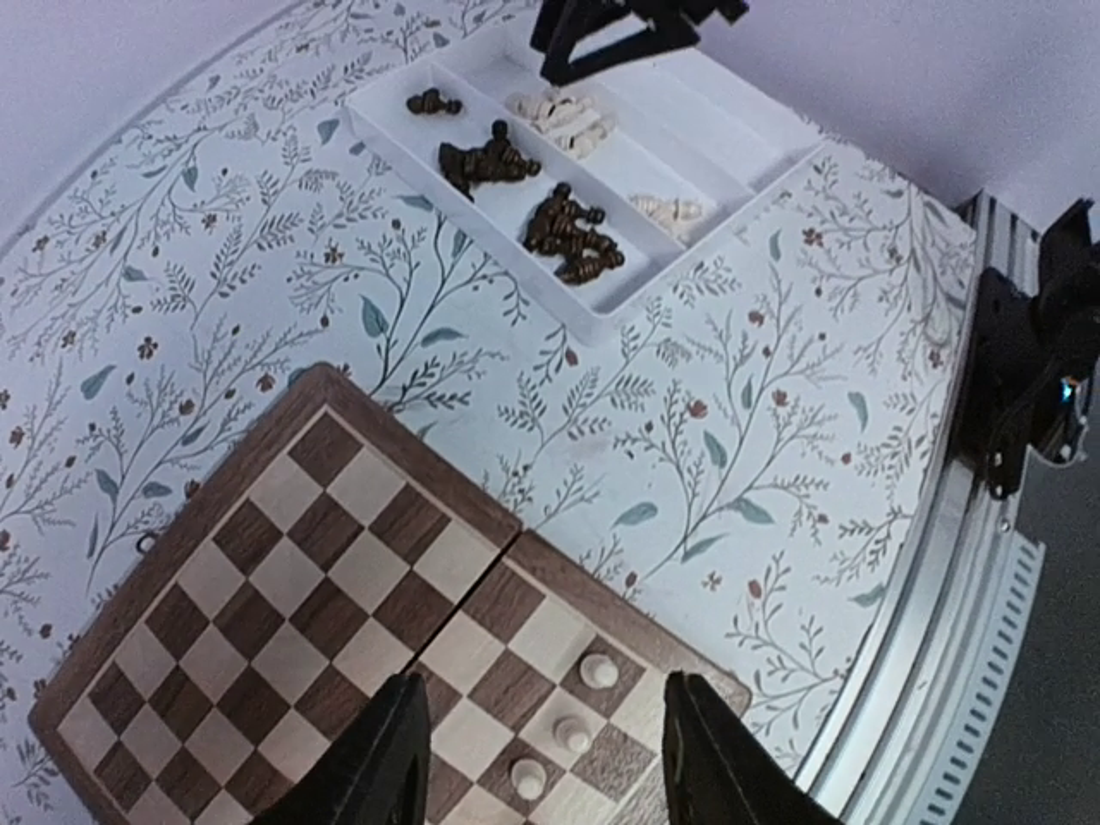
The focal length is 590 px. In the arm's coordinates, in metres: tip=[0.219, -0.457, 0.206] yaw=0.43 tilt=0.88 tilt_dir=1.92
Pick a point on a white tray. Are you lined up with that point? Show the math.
White tray: at (678, 129)
Spot straight below the gripper: (514, 672)
Offset right in the picture ≈ 0.121 m
Offset up in the picture ≈ 0.382 m
Picture right, in the arm's axes = (cos(yaw), sin(yaw)) = (cos(0.43), sin(0.43)) = (0.909, 0.417)
Picture up, in the arm's axes = (-sin(yaw), cos(yaw)) = (-0.417, 0.909)
Move = offset right × picture right + offset up × picture up = 0.121 × (0.909, 0.417) + 0.382 × (-0.417, 0.909) = (-0.049, 0.398) m
Target = tip + move = (0.219, -0.457) + (-0.049, 0.398) = (0.170, -0.059) m
Distance to move = √((-0.049)² + 0.398²) = 0.401 m
Lined up (within 0.02 m)? 0.401 ≥ 0.02, so no
